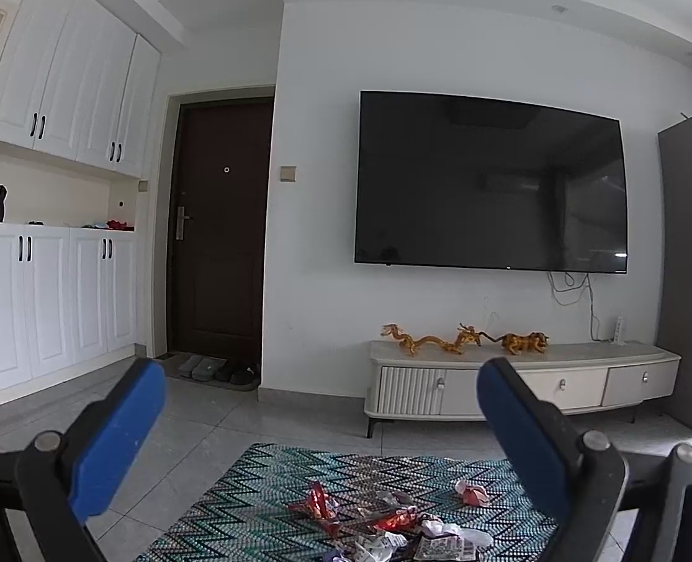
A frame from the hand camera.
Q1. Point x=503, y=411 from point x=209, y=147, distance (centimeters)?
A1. Approximately 292.0 cm.

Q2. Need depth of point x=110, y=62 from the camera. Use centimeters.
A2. About 183.4 cm.

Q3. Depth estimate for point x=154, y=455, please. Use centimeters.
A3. Estimated at 131.3 cm.

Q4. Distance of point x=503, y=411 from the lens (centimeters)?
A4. Somewhere near 10.4 cm.

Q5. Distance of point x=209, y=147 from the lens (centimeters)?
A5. That's 261.5 cm.

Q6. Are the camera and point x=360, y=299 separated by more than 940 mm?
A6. yes

